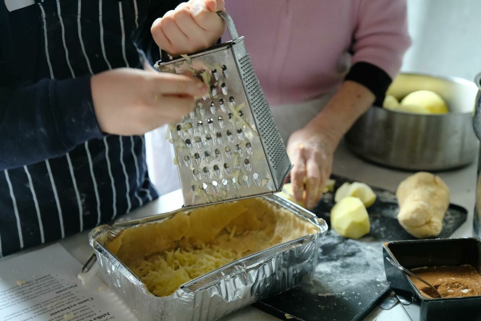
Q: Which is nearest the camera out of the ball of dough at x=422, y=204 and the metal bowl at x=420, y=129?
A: The ball of dough
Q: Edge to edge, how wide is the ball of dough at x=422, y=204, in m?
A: 0.097 m
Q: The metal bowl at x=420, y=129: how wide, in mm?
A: 218 mm
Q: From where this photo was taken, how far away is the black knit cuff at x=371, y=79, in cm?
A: 121.9 cm
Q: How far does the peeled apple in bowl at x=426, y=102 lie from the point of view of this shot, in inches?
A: 50.7 in
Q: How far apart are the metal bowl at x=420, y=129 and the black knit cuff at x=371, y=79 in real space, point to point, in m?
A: 0.116 m
